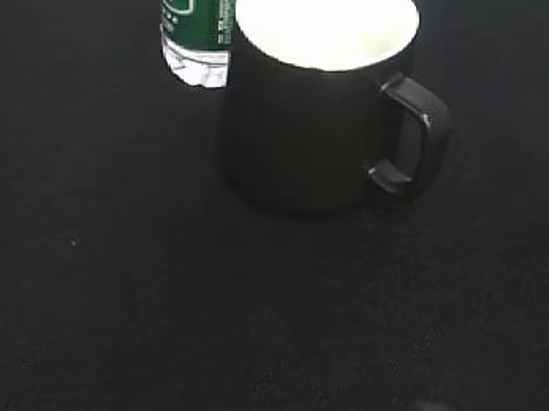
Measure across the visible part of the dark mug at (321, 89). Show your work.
Actual span ≈ 8.8 cm
Opposite edges: (227, 81), (440, 100)
Span in the image = sqrt((440 - 227)^2 + (100 - 81)^2) = 214 px
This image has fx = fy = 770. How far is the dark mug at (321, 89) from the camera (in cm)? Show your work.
Depth = focal length * actual span / span in the image = 770 * 8.8 / 214 = 31.7 cm
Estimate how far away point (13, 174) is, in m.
0.372
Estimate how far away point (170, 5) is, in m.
0.386
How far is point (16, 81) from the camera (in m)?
0.412
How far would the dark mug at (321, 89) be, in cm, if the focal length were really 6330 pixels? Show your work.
Depth = focal length * actual span / span in the image = 6330 * 8.8 / 214 = 260.3 cm
